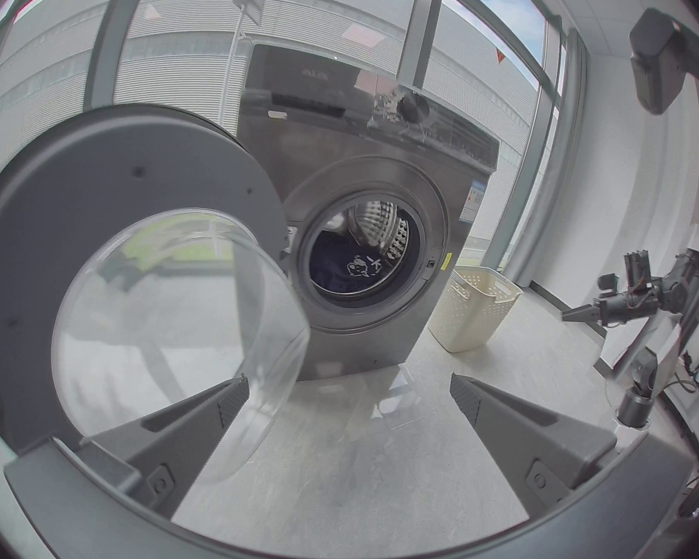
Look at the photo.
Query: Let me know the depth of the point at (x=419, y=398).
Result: 0.717 meters
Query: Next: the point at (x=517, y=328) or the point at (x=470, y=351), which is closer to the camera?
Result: the point at (x=470, y=351)
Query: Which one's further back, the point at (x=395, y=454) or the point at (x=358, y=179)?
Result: the point at (x=395, y=454)
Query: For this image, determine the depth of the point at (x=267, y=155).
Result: 0.301 meters
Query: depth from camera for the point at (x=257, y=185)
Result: 0.225 meters
